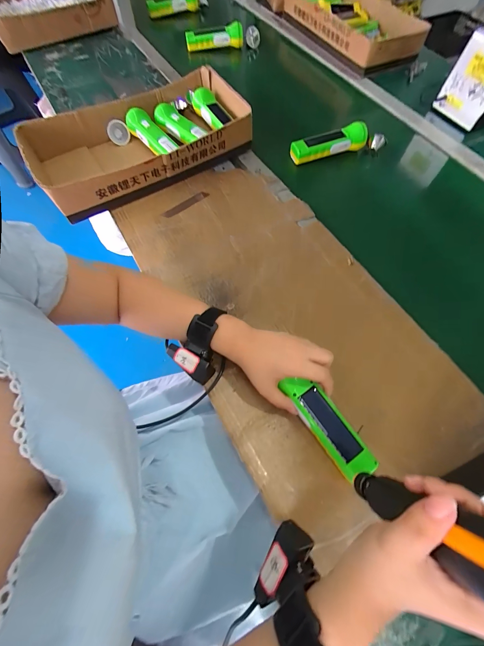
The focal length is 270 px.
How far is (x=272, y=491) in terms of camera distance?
33.5 centimetres

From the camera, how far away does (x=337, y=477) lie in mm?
341

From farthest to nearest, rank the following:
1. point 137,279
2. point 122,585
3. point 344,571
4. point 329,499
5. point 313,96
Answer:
point 313,96, point 137,279, point 329,499, point 344,571, point 122,585

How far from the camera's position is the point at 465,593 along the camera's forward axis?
158 mm

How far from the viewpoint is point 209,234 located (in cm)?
50.6

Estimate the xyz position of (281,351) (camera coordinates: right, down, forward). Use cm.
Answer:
(4.8, 3.5, 33.0)

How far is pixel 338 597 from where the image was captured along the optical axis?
0.673 feet

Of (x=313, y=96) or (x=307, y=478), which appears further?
(x=313, y=96)

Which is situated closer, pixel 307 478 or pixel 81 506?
pixel 81 506

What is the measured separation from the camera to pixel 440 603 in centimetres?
16.5

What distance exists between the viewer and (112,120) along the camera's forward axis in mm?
572

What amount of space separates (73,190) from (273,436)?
0.510 m

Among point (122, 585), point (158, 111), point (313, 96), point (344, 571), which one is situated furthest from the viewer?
point (313, 96)

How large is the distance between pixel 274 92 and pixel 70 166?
0.734 m

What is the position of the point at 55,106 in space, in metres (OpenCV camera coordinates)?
(-0.470, -0.546, 0.680)

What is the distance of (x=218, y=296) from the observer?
0.451m

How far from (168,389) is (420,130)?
2.915 feet

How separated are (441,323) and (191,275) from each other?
80.2 cm

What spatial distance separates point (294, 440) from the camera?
14.20 inches

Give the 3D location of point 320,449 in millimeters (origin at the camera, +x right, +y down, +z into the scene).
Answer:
(103, 166, 354)

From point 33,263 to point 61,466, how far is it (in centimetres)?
18.3

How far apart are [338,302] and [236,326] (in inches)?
8.03

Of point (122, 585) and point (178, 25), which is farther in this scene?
point (178, 25)
